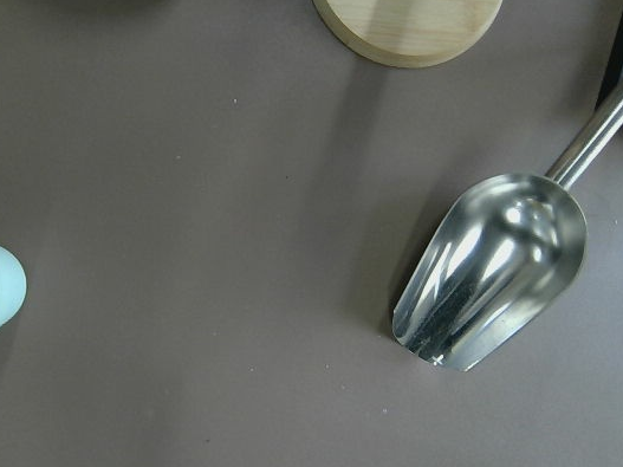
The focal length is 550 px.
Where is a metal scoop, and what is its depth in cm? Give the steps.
Pixel: (505, 250)
Edges: (492, 177), (579, 264)
Apparent span = √((579 − 492)² + (264 − 177)²) = 123 px
True span ≈ 8.2 cm
Depth = focal length × true span ÷ apparent span = 550 × 8.2 ÷ 123 = 36.7 cm
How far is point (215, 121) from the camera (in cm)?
38.4
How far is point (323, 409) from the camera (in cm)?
38.9
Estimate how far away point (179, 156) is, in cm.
38.1
